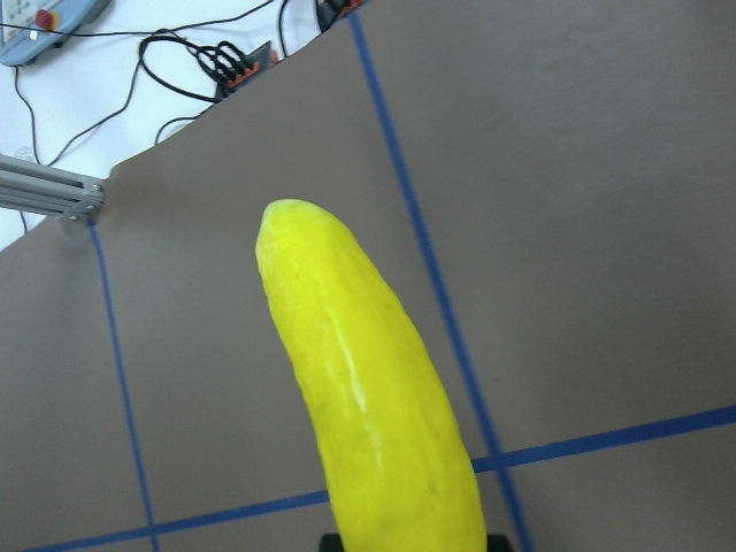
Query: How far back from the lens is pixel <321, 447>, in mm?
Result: Looks like 146 millimetres.
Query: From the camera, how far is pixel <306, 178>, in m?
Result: Somewhere near 0.493 metres.
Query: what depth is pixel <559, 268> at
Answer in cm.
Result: I'd say 38.4 centimetres.
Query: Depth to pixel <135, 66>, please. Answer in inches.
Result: Approximately 28.9 inches.
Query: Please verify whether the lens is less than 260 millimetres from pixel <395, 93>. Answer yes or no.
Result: no
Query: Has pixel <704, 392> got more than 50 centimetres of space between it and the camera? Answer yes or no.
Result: no
